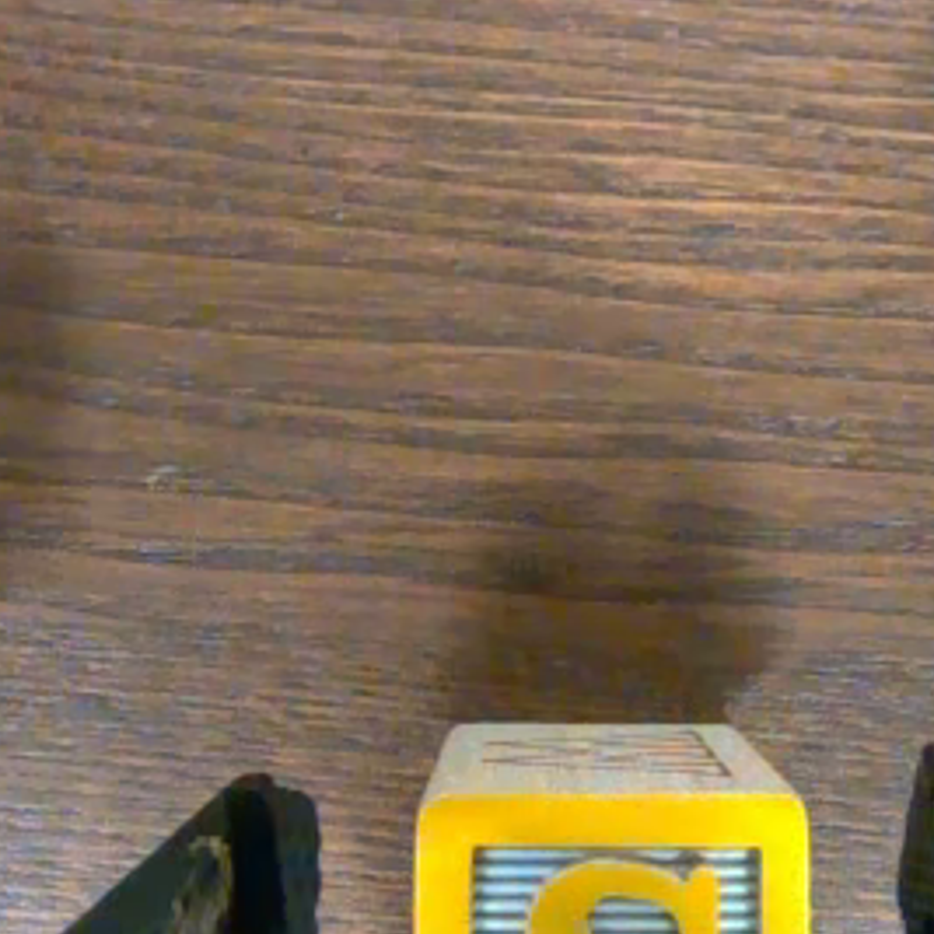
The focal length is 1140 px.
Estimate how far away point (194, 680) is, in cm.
11.7
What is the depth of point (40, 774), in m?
0.12
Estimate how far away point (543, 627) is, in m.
0.12
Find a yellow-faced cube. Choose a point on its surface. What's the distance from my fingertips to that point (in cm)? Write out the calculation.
Where the fingertips would meet: pixel (555, 834), depth ≈ 9.5 cm
Yellow-faced cube: pixel (610, 834), depth ≈ 7.9 cm
Forward = object depth − fingertip depth = 7.9 − 9.5 = -1.6 cm
Right of the fingertips ≈ 0.4 cm
Down from the fingertips ≈ -0.6 cm
Distance = √(forward² + right² + down²) = √((-1.6)² + 0.4² + (-0.6)²) = 1.8 cm
